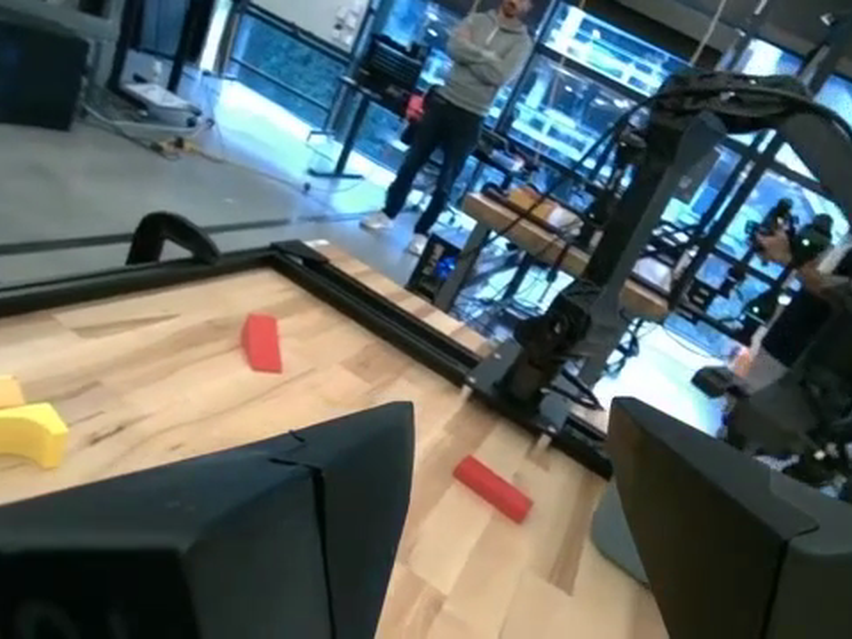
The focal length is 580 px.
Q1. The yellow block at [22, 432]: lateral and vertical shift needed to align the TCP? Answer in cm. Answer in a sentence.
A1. To face the yellow block at [22, 432] head-on, the hand should translate 27.5 cm to the left and 12.4 cm down.

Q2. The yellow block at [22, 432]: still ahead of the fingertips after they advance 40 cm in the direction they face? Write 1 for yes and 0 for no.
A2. 0

